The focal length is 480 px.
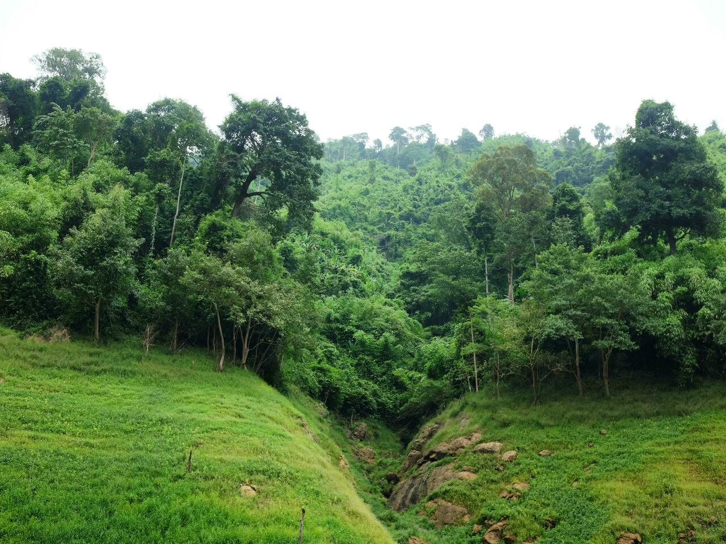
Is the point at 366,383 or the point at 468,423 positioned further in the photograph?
the point at 366,383

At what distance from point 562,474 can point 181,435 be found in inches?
653

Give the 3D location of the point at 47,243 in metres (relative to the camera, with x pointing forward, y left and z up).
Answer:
(26.54, 17.45, 1.57)

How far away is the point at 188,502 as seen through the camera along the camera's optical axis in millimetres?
15162

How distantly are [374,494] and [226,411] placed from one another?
1048 cm

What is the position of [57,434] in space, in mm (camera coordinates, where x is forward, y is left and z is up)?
(17480, 11136, -5907)

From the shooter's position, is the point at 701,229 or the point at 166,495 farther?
the point at 701,229

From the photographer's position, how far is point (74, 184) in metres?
30.9

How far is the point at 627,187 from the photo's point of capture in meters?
33.9

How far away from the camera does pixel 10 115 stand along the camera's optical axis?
4360 centimetres

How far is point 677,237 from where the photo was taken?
33343 millimetres

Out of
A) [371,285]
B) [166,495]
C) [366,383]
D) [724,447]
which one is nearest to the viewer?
[166,495]

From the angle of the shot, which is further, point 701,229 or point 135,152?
point 135,152

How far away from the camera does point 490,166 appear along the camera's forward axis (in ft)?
142

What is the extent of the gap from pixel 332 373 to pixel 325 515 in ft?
67.5

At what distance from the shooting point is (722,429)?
66.4 feet

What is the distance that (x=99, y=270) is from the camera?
25073 mm

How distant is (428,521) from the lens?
22070mm

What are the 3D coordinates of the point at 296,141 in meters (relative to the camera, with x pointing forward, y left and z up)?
(37.94, 5.31, 10.41)

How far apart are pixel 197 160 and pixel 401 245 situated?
125ft

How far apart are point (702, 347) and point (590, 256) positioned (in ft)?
25.7

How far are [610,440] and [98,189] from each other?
35258 millimetres

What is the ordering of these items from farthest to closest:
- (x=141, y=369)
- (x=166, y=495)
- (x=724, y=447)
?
(x=141, y=369)
(x=724, y=447)
(x=166, y=495)
